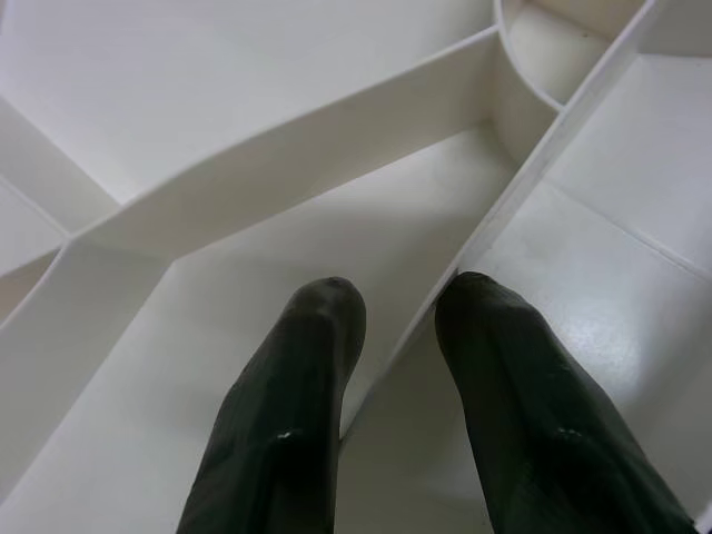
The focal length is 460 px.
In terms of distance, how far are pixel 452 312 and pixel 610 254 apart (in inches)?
2.01

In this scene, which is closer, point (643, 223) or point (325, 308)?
point (325, 308)

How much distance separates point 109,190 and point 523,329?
5.07 inches

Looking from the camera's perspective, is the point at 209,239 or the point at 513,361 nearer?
the point at 513,361

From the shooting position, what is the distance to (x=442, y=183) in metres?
0.127

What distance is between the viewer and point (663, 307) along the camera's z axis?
11.0 centimetres

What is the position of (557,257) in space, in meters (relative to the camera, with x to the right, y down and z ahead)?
(0.047, -0.002, 0.108)

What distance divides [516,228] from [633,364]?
0.042 metres

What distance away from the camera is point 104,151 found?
145mm

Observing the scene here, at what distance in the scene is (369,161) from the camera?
0.402ft

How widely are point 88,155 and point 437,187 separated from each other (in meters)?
0.113

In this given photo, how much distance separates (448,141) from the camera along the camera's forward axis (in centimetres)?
12.1

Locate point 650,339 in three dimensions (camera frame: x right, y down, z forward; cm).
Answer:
(7.1, 1.8, 10.9)

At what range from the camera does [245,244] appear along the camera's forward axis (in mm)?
144

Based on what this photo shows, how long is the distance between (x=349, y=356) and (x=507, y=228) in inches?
2.06

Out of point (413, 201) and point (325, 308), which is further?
point (413, 201)

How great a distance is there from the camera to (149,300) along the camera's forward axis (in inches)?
5.97

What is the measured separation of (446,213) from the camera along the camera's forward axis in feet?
0.422

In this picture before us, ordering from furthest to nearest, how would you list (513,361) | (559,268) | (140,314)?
1. (140,314)
2. (559,268)
3. (513,361)

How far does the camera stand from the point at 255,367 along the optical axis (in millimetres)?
68

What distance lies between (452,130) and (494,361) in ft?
0.233

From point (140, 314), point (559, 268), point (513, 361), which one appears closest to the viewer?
point (513, 361)

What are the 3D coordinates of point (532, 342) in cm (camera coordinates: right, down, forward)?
(2.6, 1.1, 6.7)
